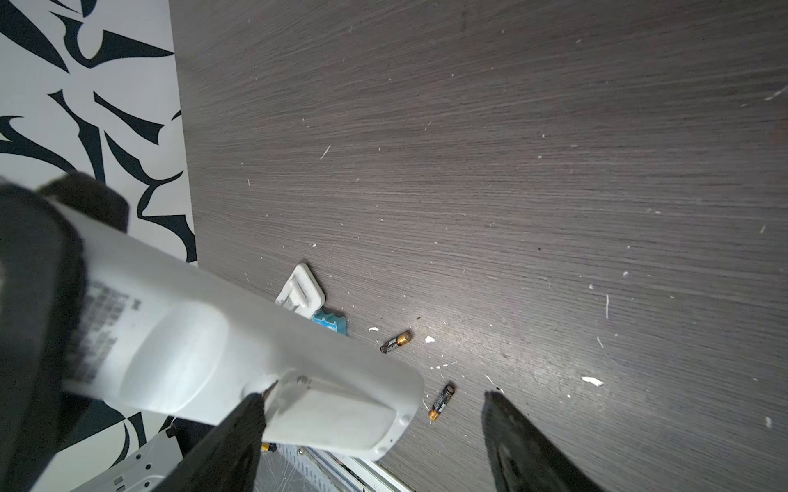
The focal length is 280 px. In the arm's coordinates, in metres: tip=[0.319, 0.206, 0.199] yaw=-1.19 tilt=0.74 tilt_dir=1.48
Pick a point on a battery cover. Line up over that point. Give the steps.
Battery cover: at (332, 409)
Spot straight below the gripper: (508, 283)
Error right in the picture ≈ -0.023 m
Error up in the picture ≈ -0.014 m
Picture right, in the arm's axes = (cos(yaw), sin(yaw)) = (cos(-1.19), sin(-1.19)) = (0.372, -0.928)
Picture up, in the arm's axes = (-sin(yaw), cos(yaw)) = (0.928, 0.372)
Move = error right × picture right + error up × picture up = -0.023 × (0.372, -0.928) + (-0.014) × (0.928, 0.372) = (-0.022, 0.016) m
New position = tip + move = (0.319, 0.206) + (-0.022, 0.016) = (0.297, 0.222) m
Distance to move = √((-0.022)² + 0.016²) = 0.027 m
Lined up already (within 0.02 m)? 0.027 ≥ 0.02, so no
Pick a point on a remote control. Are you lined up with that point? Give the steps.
Remote control: at (192, 340)
Spot straight below the gripper: (508, 283)
Error right in the picture ≈ -0.045 m
Error up in the picture ≈ 0.023 m, after correcting for the viewing angle (in raw pixels, the point is below the landing spot)
Picture right, in the arm's axes = (cos(yaw), sin(yaw)) = (cos(-1.19), sin(-1.19)) = (0.372, -0.928)
Picture up, in the arm's axes = (-sin(yaw), cos(yaw)) = (0.928, 0.372)
Move = error right × picture right + error up × picture up = -0.045 × (0.372, -0.928) + 0.023 × (0.928, 0.372) = (0.005, 0.050) m
New position = tip + move = (0.319, 0.206) + (0.005, 0.050) = (0.324, 0.256) m
Distance to move = √(0.005² + 0.050²) = 0.050 m
Lined up (within 0.02 m)? 0.050 ≥ 0.02, so no
